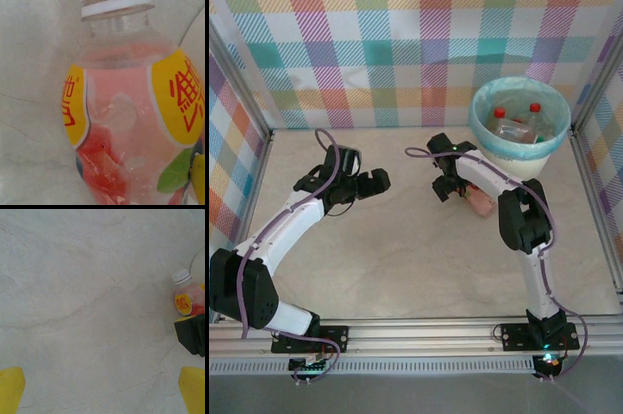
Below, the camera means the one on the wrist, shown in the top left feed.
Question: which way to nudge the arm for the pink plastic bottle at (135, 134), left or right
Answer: Looks like right.

